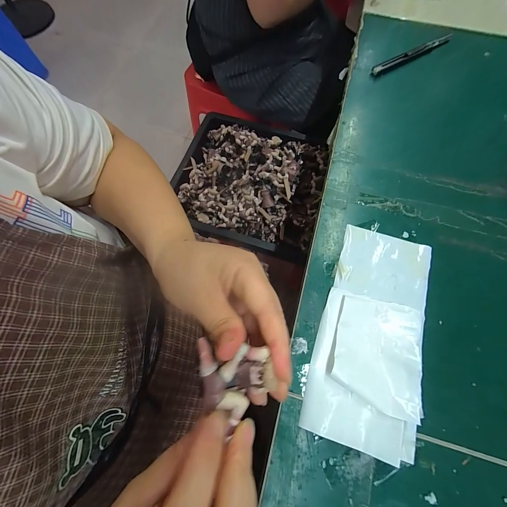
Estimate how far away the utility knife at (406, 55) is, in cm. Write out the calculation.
Edge pixels: (370, 74), (451, 37)
Physical size across the view ≈ 14.6 cm
Apparent size = √((451 − 370)² + (74 − 37)²) = 89 px
Focal length ≈ 240 px
Depth = focal length × physical size / apparent size = 240 × 14.6 / 89 = 39.4 cm
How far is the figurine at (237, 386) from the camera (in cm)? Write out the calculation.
Edge pixels: (203, 337), (228, 438)
Physical size across the view ≈ 6.4 cm
Apparent size = √((228 − 203)² + (438 − 337)²) = 104 px
Depth = focal length × physical size / apparent size = 240 × 6.4 / 104 = 14.8 cm
